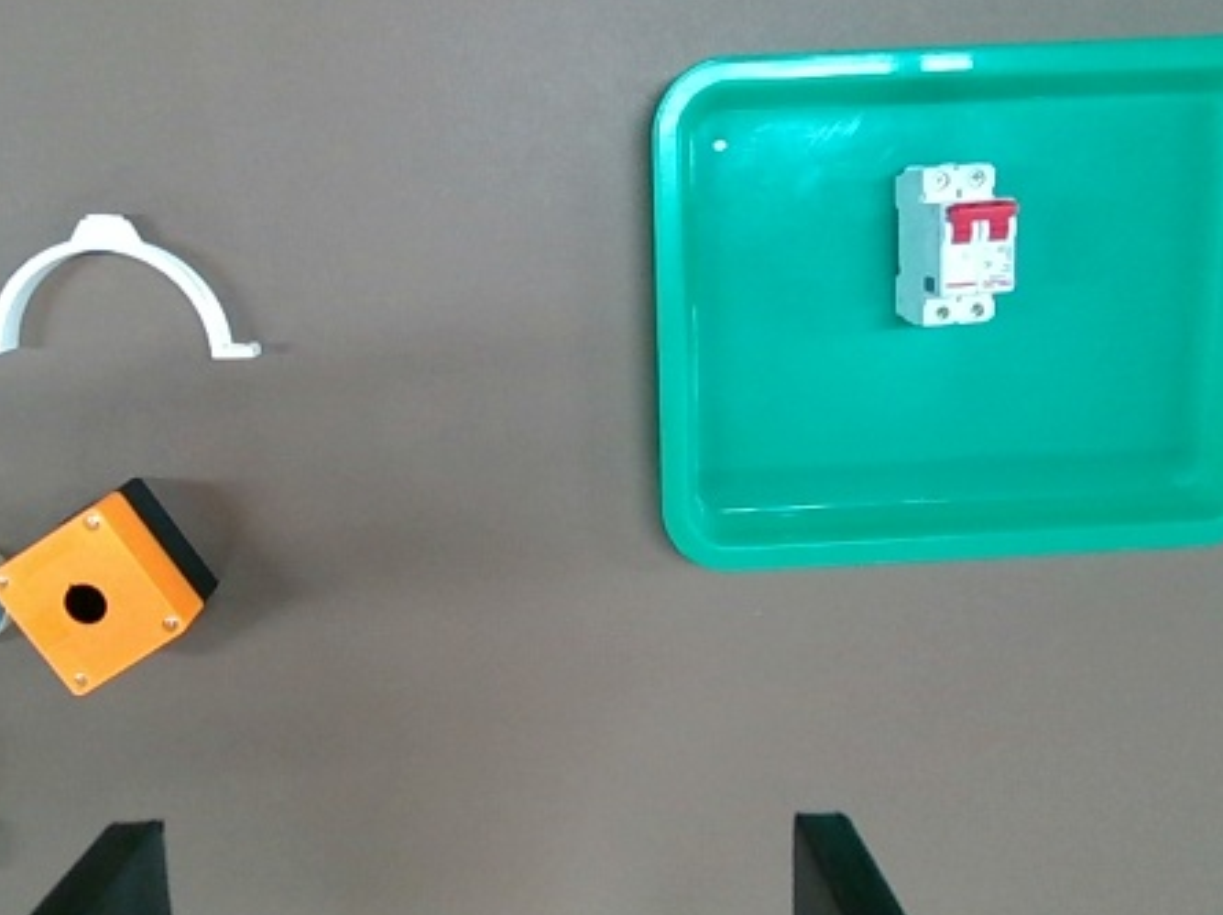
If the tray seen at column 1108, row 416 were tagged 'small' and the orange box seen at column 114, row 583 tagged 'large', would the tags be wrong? yes
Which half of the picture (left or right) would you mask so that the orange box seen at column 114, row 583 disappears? left
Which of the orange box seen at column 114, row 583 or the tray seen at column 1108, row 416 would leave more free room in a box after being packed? the orange box
